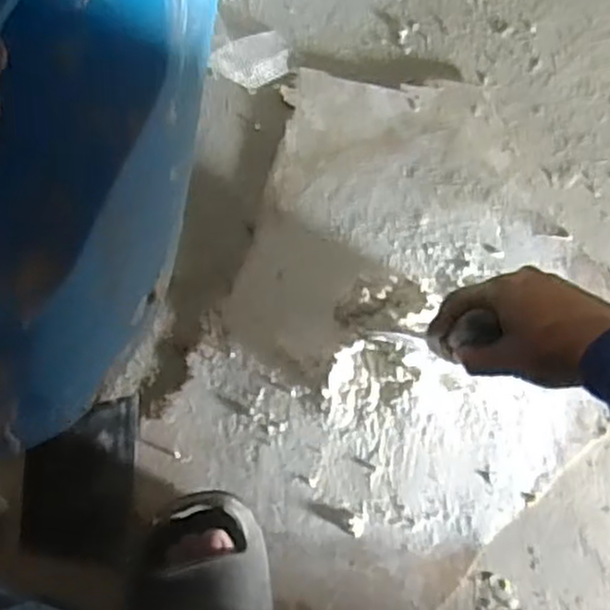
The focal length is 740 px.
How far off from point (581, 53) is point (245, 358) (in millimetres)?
492

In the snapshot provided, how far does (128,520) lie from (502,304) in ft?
1.241

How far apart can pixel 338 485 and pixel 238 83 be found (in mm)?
413

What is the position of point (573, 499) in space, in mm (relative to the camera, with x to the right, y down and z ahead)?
(246, 178, 678)

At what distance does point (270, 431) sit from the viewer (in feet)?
2.210

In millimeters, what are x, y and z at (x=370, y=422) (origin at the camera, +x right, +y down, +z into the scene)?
(60, 108, 677)

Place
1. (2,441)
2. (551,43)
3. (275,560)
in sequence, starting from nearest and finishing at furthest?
(2,441)
(275,560)
(551,43)

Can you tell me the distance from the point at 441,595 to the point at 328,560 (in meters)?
0.104

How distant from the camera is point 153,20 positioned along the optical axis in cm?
29.1

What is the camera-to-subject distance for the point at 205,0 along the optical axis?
326 millimetres

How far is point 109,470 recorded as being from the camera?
2.159 ft

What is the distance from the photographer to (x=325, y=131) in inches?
29.51

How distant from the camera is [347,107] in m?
0.756

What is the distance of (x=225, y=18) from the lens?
779mm

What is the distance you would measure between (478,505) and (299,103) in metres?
0.428

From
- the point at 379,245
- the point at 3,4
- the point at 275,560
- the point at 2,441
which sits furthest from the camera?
the point at 379,245

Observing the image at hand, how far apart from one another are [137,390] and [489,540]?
0.347 meters

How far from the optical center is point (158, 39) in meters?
0.295

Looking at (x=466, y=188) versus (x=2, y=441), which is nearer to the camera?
(x=2, y=441)

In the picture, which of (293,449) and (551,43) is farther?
(551,43)

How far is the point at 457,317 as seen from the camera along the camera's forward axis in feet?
1.716

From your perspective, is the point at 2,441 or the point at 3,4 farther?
the point at 2,441

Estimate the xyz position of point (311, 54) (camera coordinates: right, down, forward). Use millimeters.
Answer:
(6, -264, 771)
